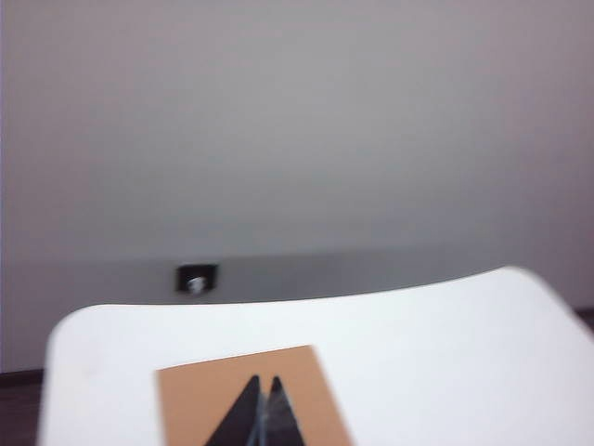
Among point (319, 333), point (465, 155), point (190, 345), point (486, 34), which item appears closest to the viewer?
point (190, 345)

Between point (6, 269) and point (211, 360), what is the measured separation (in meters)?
0.615

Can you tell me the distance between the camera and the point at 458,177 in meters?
0.997

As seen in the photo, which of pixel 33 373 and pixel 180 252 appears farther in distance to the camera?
pixel 33 373

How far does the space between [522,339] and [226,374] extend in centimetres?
42.2

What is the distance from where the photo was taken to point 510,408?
1.670ft

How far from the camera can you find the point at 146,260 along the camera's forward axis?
919mm

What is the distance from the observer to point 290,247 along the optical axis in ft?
3.315

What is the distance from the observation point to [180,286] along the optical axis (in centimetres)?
99.0

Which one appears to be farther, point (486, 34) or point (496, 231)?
point (496, 231)

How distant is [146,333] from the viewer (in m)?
0.483

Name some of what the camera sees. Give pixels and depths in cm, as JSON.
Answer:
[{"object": "small dark wall socket", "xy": [196, 277], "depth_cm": 98.5}, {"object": "bench", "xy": [445, 345], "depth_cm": 56.9}, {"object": "notebook", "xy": [196, 400], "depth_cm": 43.1}]

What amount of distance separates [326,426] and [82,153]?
0.589m

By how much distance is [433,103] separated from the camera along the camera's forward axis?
0.840 meters

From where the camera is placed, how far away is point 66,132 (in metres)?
0.688

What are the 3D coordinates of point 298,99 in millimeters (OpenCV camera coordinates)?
(-12, -223, 758)

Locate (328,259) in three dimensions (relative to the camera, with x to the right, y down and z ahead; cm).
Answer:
(5.9, 9.1, 107.4)

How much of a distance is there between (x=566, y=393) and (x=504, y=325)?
0.113 meters
